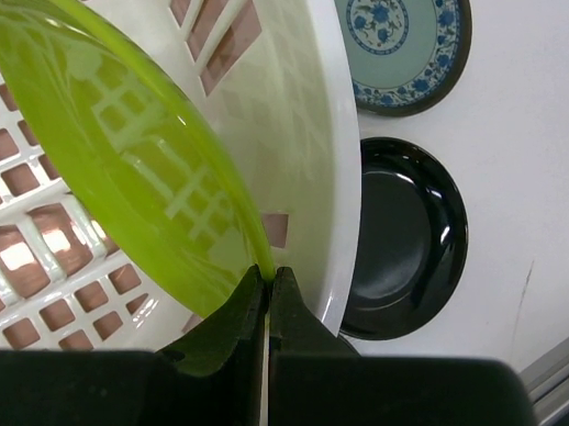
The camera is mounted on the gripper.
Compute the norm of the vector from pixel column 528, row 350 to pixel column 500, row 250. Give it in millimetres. 100
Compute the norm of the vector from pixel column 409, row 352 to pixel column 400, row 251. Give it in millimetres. 85
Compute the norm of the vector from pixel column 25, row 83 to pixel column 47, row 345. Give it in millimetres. 158
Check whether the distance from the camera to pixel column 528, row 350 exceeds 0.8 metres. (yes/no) No.
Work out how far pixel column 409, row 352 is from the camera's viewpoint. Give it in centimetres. 34.6
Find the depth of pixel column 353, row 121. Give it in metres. 0.146
